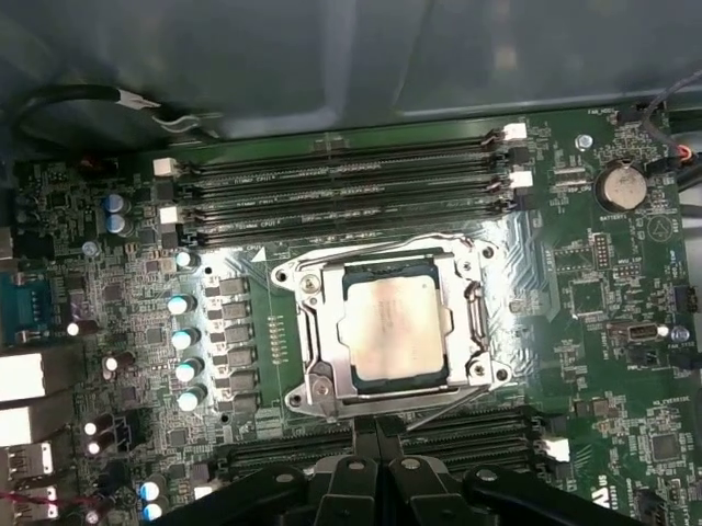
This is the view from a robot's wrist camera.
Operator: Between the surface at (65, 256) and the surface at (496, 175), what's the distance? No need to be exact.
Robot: Straight line: 0.19 m.
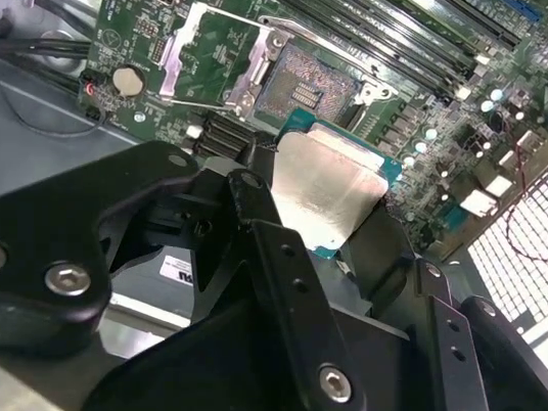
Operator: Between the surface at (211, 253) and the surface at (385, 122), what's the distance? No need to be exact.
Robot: Straight line: 0.22 m.
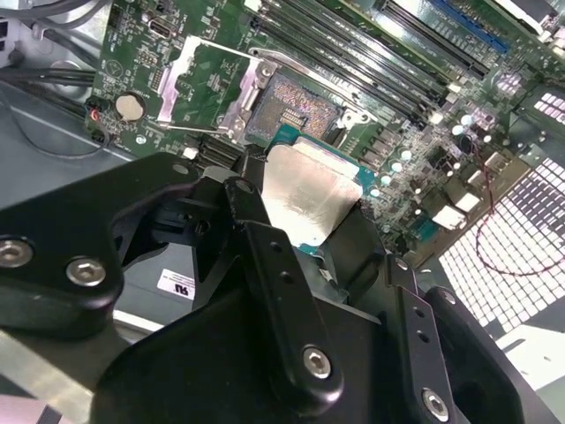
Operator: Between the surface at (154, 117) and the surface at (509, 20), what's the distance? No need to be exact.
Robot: Straight line: 0.23 m.
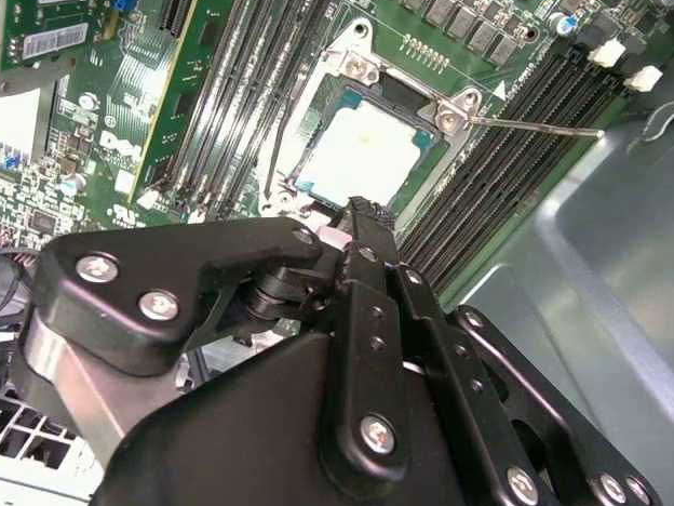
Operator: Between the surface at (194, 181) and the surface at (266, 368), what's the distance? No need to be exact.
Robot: Straight line: 0.16 m.
